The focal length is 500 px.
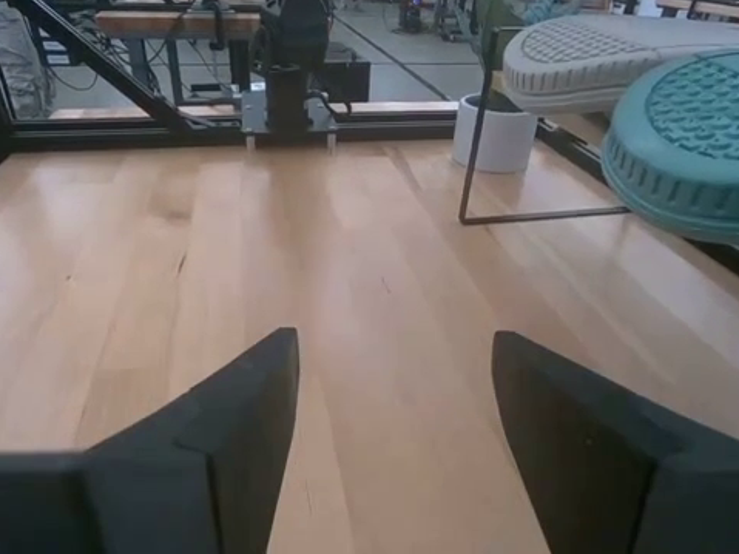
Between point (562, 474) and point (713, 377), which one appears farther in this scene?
point (713, 377)

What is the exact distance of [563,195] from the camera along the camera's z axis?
1.931 ft

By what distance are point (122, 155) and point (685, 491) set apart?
693 mm

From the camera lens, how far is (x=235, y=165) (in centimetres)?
61.2

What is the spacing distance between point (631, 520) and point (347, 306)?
1.097ft

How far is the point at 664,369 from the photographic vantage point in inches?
14.12

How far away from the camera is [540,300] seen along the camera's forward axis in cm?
41.8

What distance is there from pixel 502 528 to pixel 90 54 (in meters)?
0.63

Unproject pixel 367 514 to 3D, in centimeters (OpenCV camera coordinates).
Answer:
(-0.1, 12.0, 25.3)

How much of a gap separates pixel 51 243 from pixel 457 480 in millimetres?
400

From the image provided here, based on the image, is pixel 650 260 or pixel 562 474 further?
pixel 650 260

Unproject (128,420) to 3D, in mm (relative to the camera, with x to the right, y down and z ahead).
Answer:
(-142, 84, 290)

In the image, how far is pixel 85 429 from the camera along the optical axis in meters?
0.28

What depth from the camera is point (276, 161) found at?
63.4 centimetres

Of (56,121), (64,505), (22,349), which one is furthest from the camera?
(56,121)

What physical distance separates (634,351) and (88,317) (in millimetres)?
404

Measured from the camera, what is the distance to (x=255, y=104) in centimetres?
70.7

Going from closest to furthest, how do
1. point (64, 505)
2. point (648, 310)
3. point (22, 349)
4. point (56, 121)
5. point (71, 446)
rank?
1. point (64, 505)
2. point (71, 446)
3. point (22, 349)
4. point (648, 310)
5. point (56, 121)

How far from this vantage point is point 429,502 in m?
0.26

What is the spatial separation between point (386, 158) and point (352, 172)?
6.8 cm

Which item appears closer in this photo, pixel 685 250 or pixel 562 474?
pixel 562 474

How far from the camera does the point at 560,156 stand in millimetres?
697

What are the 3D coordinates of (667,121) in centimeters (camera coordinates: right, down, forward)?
(7.8, -4.1, 13.3)
